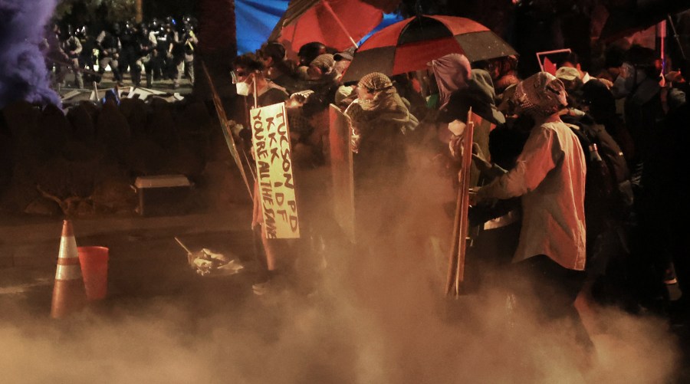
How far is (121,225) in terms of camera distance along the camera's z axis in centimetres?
1073

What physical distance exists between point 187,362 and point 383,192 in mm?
1963

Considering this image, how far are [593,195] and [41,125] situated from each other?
8609 mm

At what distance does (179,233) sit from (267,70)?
3875 mm

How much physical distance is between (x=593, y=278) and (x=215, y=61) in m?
8.99

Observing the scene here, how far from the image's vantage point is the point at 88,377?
524 cm

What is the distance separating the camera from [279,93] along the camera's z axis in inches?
274

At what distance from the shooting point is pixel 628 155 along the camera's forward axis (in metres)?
5.90

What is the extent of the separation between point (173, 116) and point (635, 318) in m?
8.13

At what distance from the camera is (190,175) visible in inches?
462

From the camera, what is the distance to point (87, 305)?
23.1 feet

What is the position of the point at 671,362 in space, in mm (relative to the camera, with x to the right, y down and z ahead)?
(2233, 1162, 5285)

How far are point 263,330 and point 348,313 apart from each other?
0.71 metres

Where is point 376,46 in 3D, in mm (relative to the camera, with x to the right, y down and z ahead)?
(314, -1475, 7836)

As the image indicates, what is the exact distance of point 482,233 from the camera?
538cm

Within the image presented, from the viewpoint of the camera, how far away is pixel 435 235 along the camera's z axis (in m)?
5.75

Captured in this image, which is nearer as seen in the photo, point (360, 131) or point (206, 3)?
point (360, 131)

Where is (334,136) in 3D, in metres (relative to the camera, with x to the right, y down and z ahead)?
(-0.08, -0.44, 6.05)

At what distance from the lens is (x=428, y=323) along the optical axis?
5852 mm

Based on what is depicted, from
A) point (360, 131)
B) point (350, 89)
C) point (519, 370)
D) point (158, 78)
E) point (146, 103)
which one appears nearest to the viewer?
point (519, 370)

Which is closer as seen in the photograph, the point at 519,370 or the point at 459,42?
the point at 519,370

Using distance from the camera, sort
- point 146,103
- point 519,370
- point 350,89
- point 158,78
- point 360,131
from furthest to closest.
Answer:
point 158,78, point 146,103, point 350,89, point 360,131, point 519,370

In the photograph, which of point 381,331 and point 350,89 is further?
point 350,89
